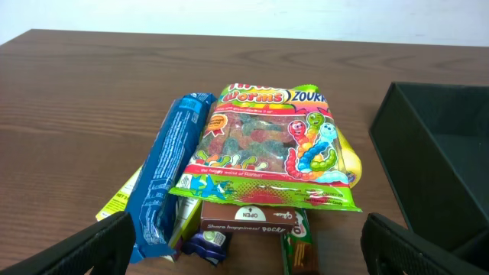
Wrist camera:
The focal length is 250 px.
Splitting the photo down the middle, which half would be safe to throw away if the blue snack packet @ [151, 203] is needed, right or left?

right

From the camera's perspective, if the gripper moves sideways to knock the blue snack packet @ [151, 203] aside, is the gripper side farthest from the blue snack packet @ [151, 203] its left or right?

right

